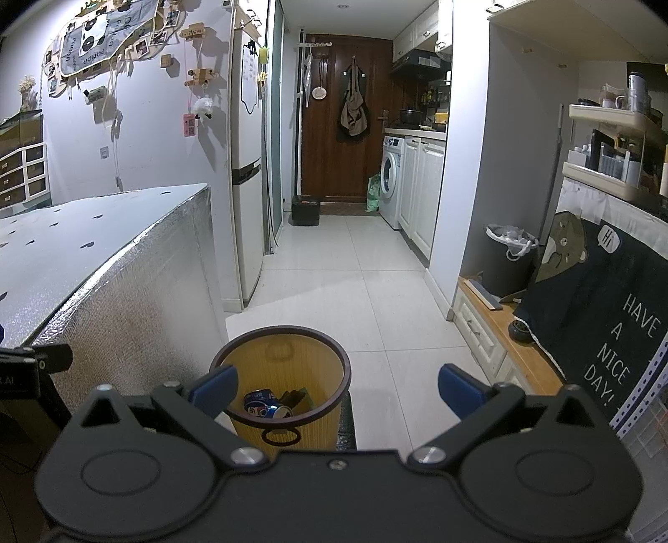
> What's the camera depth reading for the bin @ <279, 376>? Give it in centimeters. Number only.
65
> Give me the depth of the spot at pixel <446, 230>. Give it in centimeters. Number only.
158
